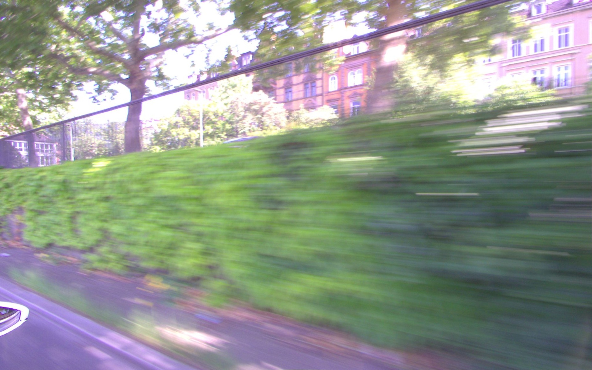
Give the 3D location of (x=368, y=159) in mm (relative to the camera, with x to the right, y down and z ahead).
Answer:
(649, -265, 2709)

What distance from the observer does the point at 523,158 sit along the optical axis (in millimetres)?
1951

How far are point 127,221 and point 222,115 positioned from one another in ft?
7.20

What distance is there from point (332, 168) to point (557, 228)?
5.35ft

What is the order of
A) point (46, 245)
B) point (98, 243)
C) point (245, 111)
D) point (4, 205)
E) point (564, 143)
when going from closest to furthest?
point (564, 143) → point (245, 111) → point (98, 243) → point (46, 245) → point (4, 205)

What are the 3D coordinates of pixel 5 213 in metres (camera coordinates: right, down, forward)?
(-7.61, 0.56, 7.91)

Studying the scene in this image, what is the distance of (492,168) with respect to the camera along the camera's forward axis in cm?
205

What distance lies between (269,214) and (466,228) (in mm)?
1817

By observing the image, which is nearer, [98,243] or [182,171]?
[182,171]

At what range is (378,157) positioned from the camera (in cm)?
259

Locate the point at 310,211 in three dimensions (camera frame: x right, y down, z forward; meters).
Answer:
(0.13, 0.19, 2.84)

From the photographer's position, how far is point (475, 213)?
2.22 metres

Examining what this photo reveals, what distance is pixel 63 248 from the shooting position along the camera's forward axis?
600cm

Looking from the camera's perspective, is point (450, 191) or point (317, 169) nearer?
point (450, 191)

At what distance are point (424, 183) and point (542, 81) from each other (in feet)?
3.73

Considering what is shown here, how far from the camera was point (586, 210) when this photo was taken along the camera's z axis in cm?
171

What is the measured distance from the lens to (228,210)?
11.5 feet

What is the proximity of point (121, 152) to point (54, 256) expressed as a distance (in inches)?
97.1

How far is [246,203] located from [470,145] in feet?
7.41

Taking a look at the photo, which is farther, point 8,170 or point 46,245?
point 8,170

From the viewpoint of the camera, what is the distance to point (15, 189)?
7.48m

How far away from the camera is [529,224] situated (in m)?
1.89

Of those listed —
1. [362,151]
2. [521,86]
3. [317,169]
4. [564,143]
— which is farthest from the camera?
[317,169]
